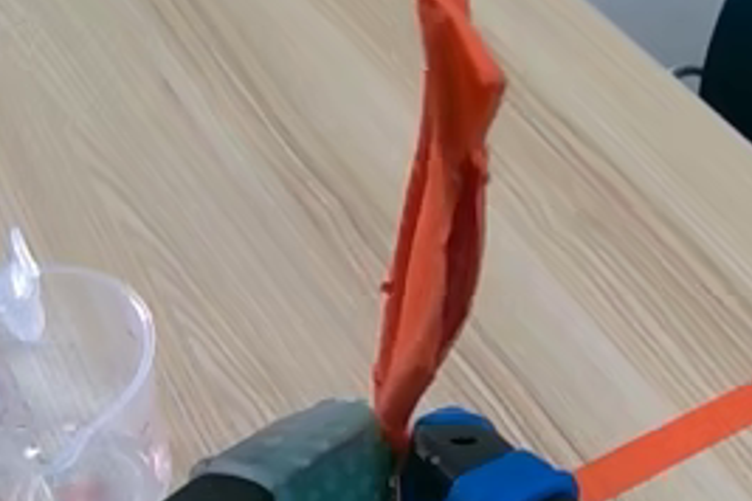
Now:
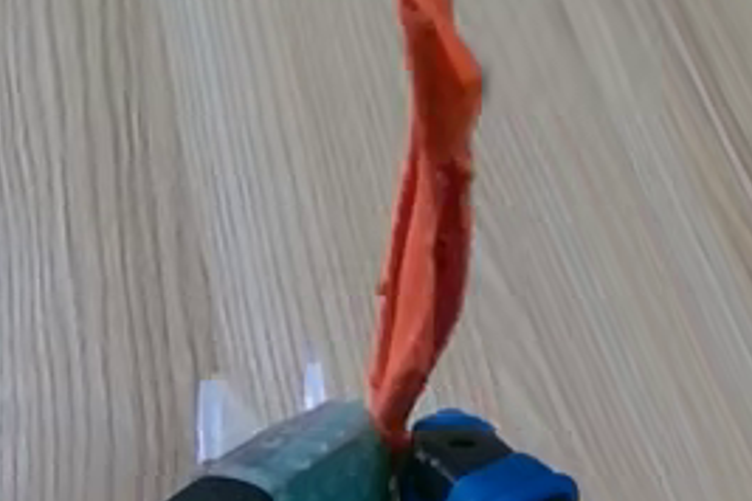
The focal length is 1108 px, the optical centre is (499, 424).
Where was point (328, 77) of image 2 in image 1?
[24, 154]
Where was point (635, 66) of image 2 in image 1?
[220, 113]
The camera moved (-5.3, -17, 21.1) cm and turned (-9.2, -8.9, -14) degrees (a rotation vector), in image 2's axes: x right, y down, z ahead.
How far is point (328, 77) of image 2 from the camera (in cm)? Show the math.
In image 1: (24, 154)
Lens distortion: small
Corrected for the turn = (24, 154) rotated by (9.2, 8.9, 14) degrees = (293, -114)
Disparity in y = -114 - 77 = -191 px
Pixels from centre = -114 - 424 = -538 px
Depth = (focal length · move down - pixels from centre · move ahead) / disparity = (1108 · (-17) - (-538) · 21.1) / (-191) = (-18836 - (-11351.8)) / (-191) = -7484.2 / (-191) = 39.2 cm
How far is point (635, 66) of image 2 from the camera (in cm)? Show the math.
In image 1: (220, 113)
Lens distortion: small
Corrected for the turn = (220, 113) rotated by (9.2, 8.9, 14) degrees = (493, -120)
Disparity in y = -120 - 66 = -186 px
Pixels from centre = -120 - 424 = -544 px
Depth = (focal length · move down - pixels from centre · move ahead) / disparity = (1108 · (-17) - (-544) · 21.1) / (-186) = (-18836 - (-11478.4)) / (-186) = -7357.6 / (-186) = 39.6 cm
